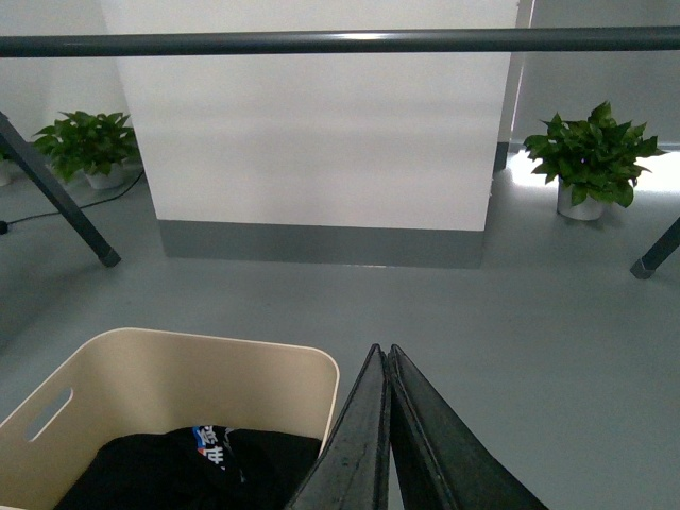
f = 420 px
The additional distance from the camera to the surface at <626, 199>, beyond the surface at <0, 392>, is 0.442 m.
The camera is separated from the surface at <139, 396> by 0.646 m.
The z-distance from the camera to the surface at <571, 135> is 1.301 m.
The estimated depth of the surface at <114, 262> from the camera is 1.208 m.
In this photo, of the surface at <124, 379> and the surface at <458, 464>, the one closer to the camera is the surface at <458, 464>.
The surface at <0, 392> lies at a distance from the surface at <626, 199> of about 1.624 m.
